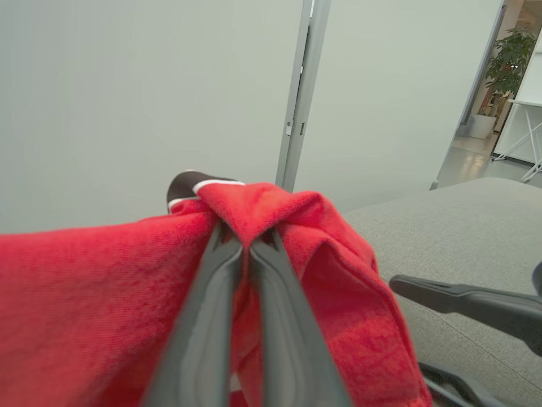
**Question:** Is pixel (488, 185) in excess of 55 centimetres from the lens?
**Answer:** yes

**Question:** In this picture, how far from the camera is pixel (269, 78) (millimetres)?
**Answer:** The depth is 692 millimetres.

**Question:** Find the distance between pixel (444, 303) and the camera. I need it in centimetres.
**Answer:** Around 16 centimetres.

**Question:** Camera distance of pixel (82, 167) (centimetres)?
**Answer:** 52 centimetres.

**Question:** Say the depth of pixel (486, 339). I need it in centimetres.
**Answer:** The depth is 38 centimetres.

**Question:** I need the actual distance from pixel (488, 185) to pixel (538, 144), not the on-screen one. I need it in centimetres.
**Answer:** 338 centimetres or so.

